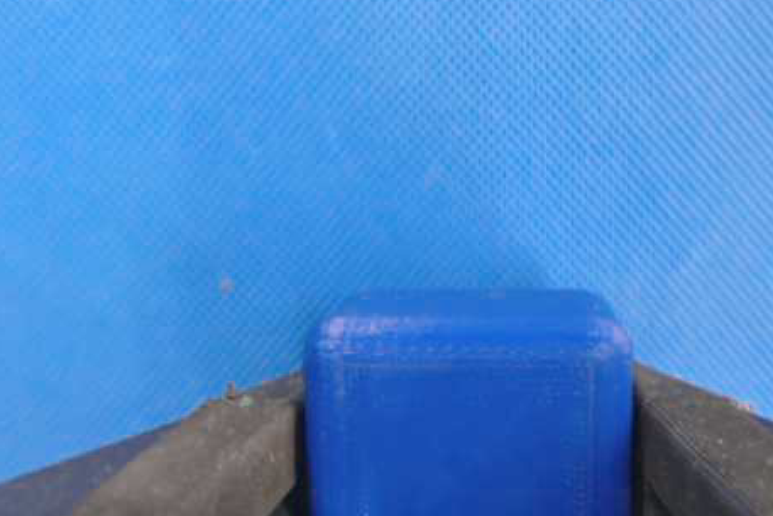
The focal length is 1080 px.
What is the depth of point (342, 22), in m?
0.16
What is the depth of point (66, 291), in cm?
17.2
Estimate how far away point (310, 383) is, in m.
0.13
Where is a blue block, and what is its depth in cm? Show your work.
Position in the image: (467, 450)
Edges: (307, 455), (631, 455)
Apparent span = 631 - 307 = 324 px
Actual span ~ 4.0 cm
Distance = focal length * actual span / apparent span = 1080 * 4.0 / 324 = 13.3 cm
